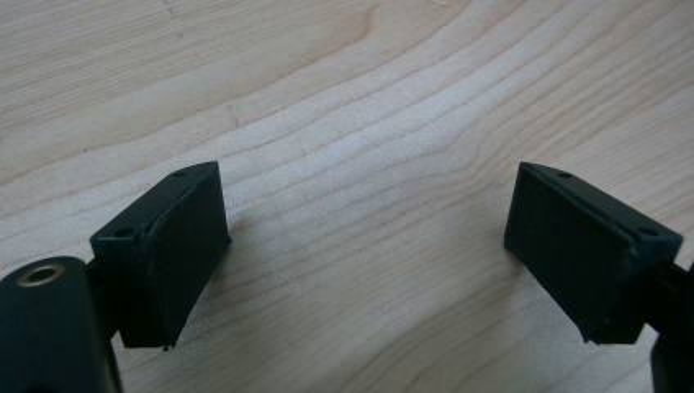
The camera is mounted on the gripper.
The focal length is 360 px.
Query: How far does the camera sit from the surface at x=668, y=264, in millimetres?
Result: That's 62 mm.
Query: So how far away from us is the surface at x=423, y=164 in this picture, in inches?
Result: 4.5 in, roughly.
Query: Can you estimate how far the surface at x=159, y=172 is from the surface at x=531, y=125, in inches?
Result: Straight line: 4.9 in.
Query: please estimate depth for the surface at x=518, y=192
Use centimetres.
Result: Somewhere near 8.9 cm.
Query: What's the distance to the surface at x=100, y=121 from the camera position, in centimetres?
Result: The camera is 11.6 cm from the surface at x=100, y=121.
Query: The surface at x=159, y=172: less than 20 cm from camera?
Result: Yes.
